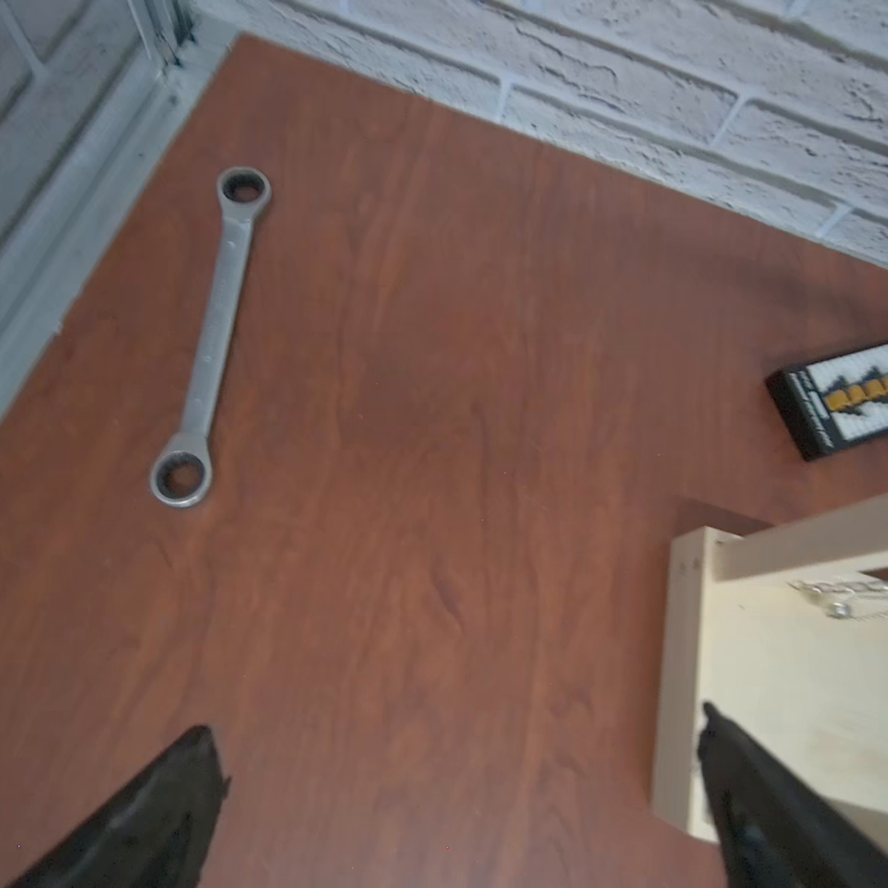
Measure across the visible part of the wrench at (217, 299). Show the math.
Real span: about 24.0 cm
Edges: (174, 507), (245, 167)
Apparent span = sqrt((245 - 174)^2 + (507 - 167)^2) = 347 px
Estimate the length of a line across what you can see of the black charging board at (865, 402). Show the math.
Real span: about 6.5 cm
Edges: (848, 351), (878, 437)
Apparent span = sqrt((878 - 848)^2 + (437 - 351)^2) = 91 px
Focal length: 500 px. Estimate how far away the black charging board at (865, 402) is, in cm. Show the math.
Depth = focal length * real span / apparent span = 500 * 6.5 / 91 = 35.7 cm
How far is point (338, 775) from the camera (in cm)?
26.1
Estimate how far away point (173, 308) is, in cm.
33.3
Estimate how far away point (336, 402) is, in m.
0.327
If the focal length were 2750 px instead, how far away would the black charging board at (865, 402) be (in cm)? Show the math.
Depth = focal length * real span / apparent span = 2750 * 6.5 / 91 = 196.4 cm
